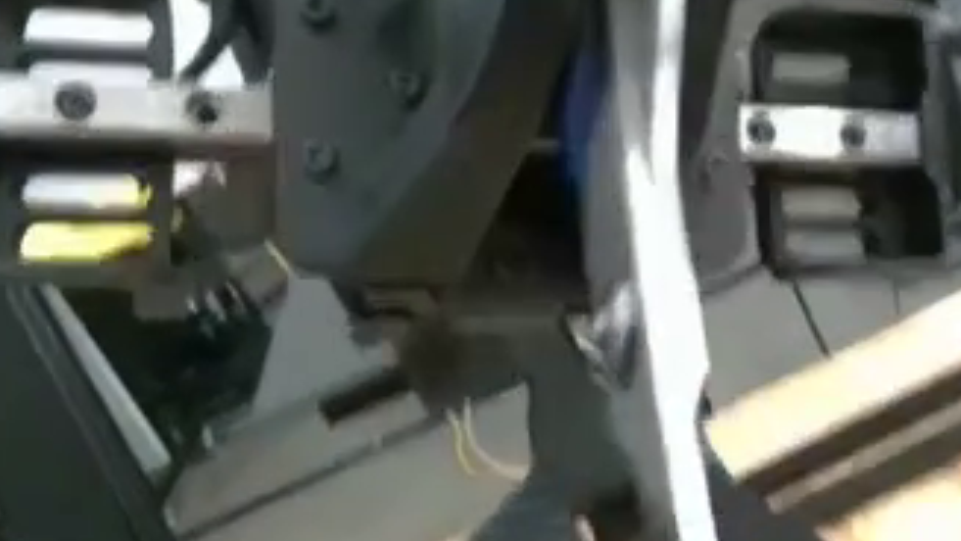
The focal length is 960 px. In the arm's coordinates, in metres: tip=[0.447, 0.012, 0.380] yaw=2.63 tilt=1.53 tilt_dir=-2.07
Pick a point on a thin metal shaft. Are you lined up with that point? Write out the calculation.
Thin metal shaft: pixel (648, 251)
Where the gripper would land if lowered vertically: below the picture
Gap right in the picture: about 0.013 m
Gap up in the picture: about -0.002 m
Picture right, in the arm's axes = (cos(yaw), sin(yaw)) = (cos(2.63), sin(2.63)) = (-0.872, 0.490)
Picture up, in the arm's axes = (-sin(yaw), cos(yaw)) = (-0.490, -0.872)
Move = gap right * picture right + gap up * picture up = 0.013 * (-0.872, 0.490) + (-0.002) * (-0.490, -0.872) = (-0.010, 0.008) m
Target = tip + move = (0.447, 0.012) + (-0.010, 0.008) = (0.437, 0.020) m
Distance to move = sqrt((-0.010)^2 + 0.008^2) = 0.013 m
Lined up (within 0.02 m)? 0.013 < 0.02, so yes
